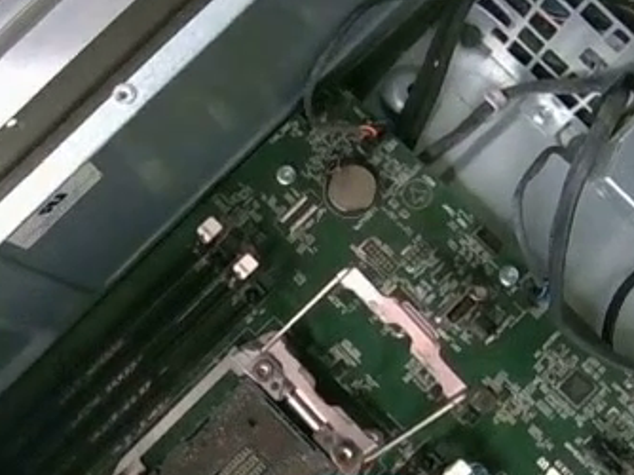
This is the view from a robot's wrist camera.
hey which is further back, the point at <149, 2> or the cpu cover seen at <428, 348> The cpu cover seen at <428, 348>
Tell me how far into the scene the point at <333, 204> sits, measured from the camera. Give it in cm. 31.3 cm
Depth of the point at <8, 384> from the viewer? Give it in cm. 29.8 cm
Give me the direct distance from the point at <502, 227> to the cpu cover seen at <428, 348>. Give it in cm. 6.5 cm
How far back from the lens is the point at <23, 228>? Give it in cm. 19.5 cm
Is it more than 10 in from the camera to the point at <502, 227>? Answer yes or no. Yes
